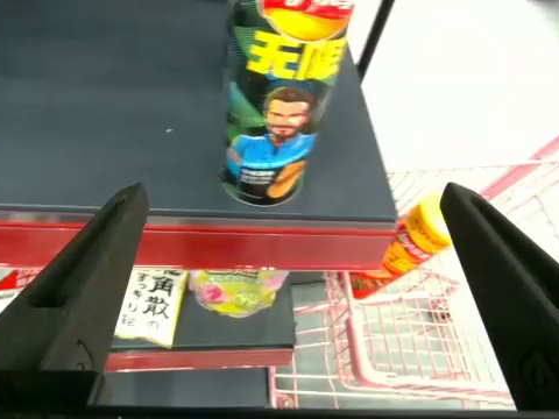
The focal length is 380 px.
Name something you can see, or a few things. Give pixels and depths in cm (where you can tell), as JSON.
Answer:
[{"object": "orange-and-yellow can", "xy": [414, 242], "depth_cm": 46.7}, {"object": "cart", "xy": [439, 326]}]

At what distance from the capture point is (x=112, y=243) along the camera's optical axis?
95 mm

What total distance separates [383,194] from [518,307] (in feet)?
0.719

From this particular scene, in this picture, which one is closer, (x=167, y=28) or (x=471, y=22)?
(x=167, y=28)

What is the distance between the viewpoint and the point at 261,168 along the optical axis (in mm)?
242

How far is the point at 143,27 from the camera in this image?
392 millimetres

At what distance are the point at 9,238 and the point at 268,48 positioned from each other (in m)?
0.218

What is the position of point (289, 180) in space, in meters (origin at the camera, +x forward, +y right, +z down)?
(0.260, 0.006, -0.019)

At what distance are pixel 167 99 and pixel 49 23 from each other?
164mm

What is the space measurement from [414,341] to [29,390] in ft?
4.028

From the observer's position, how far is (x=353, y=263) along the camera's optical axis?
31.1 cm

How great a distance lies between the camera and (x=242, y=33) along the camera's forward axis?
17.4 centimetres

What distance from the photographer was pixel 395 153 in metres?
1.766

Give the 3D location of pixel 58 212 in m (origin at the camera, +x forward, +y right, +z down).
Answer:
(0.254, -0.150, 0.002)

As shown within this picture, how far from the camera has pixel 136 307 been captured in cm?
60.4

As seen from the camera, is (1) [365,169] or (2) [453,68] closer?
(1) [365,169]

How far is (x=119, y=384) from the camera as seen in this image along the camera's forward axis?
2.956 feet

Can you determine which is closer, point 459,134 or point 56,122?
point 56,122
